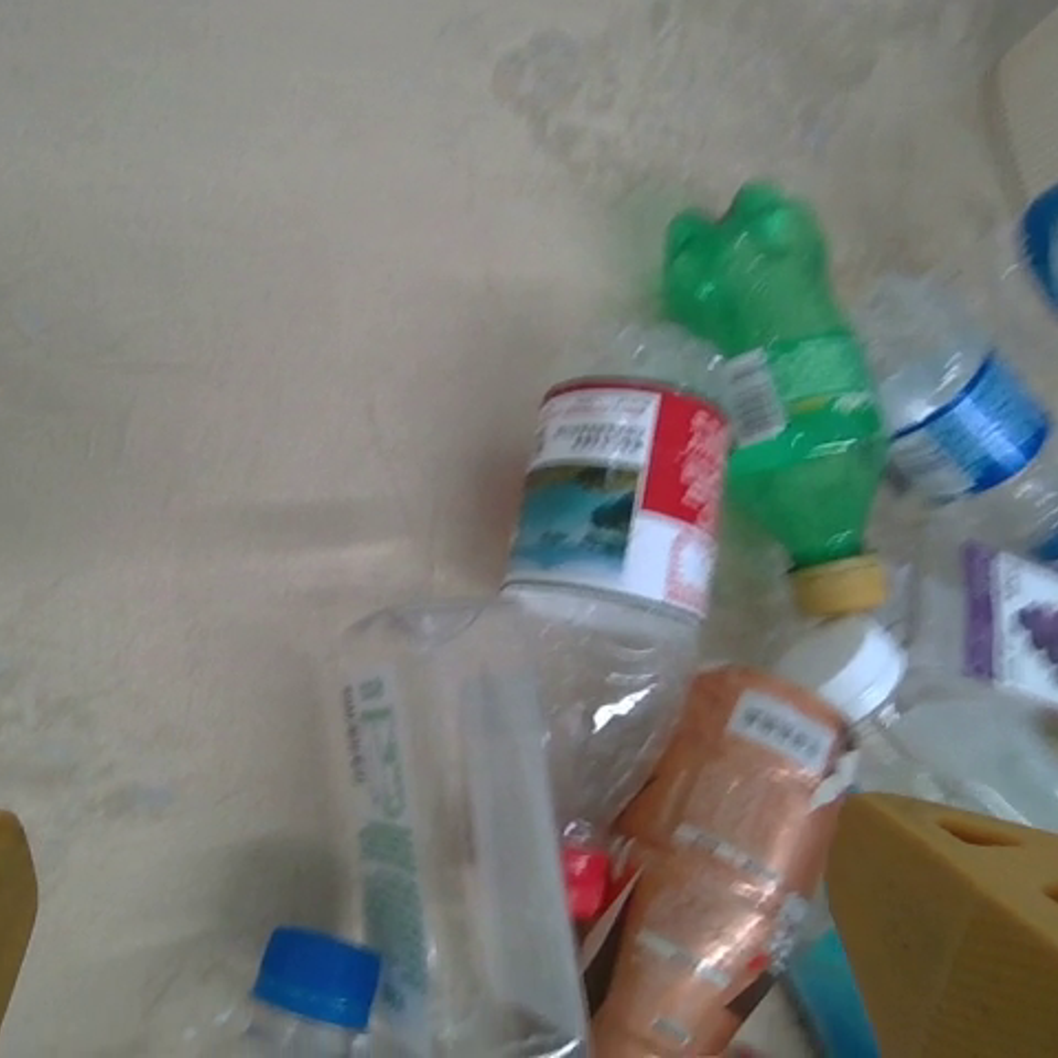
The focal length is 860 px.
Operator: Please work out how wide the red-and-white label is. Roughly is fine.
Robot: I'd estimate 56 millimetres.
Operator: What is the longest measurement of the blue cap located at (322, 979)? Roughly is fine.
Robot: Around 29 millimetres long.
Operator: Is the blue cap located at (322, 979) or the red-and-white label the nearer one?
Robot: Going with the blue cap.
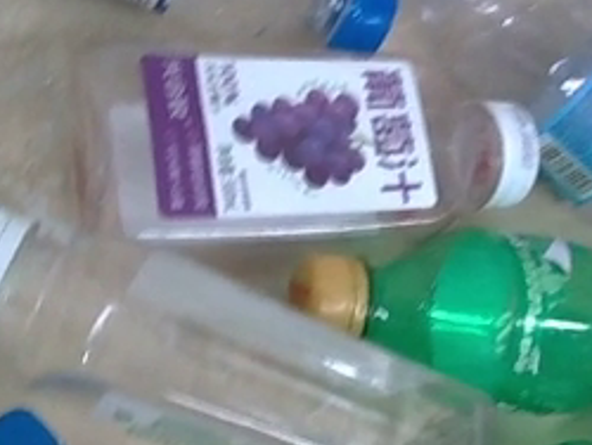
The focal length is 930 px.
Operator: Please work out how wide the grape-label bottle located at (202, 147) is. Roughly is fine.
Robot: I'd estimate 58 millimetres.
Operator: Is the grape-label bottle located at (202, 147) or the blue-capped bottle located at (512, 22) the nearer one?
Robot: Going with the grape-label bottle.
